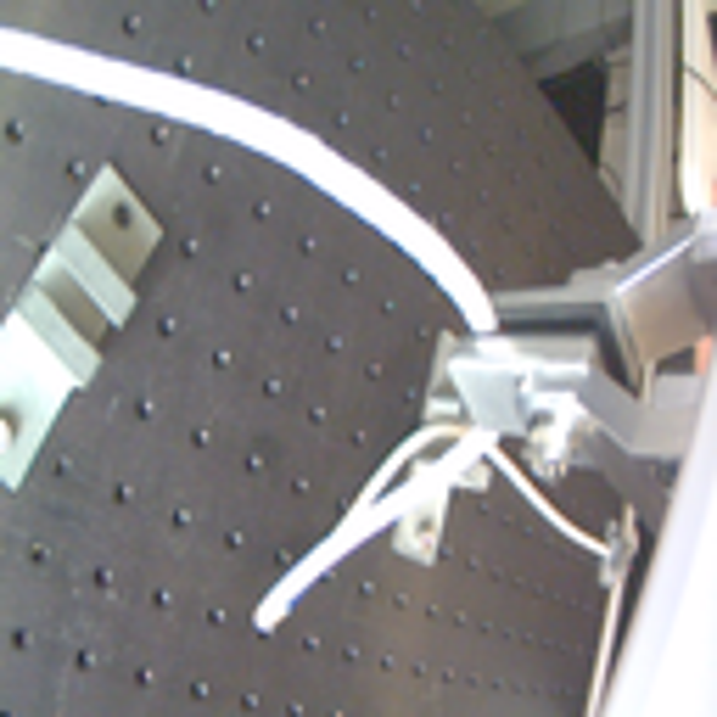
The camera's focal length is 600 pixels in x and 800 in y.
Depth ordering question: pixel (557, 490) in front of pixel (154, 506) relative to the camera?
no
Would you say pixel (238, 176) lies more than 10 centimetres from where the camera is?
yes
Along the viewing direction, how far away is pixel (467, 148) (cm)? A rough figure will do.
33 centimetres
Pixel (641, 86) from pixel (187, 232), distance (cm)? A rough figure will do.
48 centimetres
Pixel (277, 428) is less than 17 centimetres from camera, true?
no
